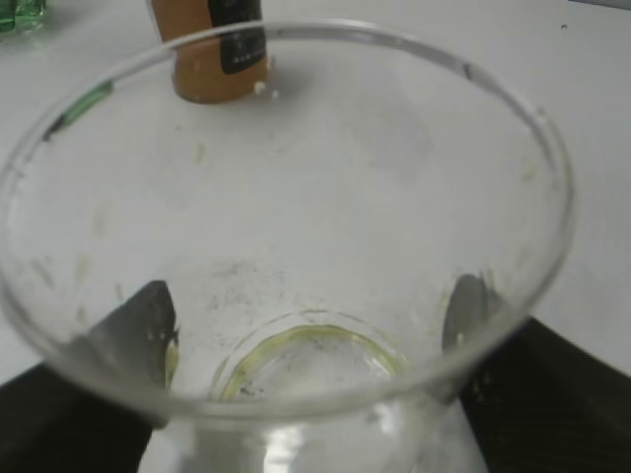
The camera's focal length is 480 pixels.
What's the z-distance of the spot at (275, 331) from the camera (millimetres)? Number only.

146

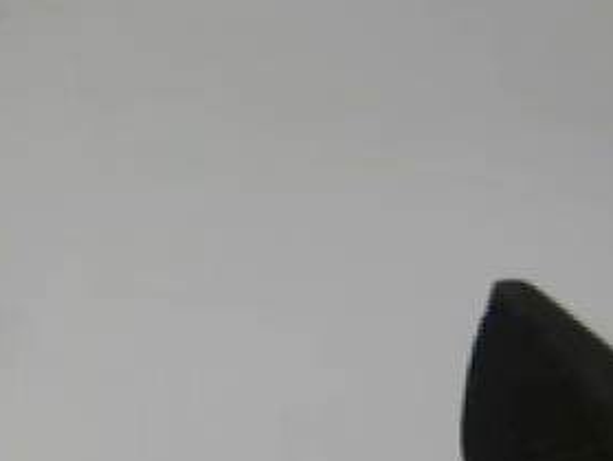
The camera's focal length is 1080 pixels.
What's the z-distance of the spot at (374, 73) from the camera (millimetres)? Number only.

436

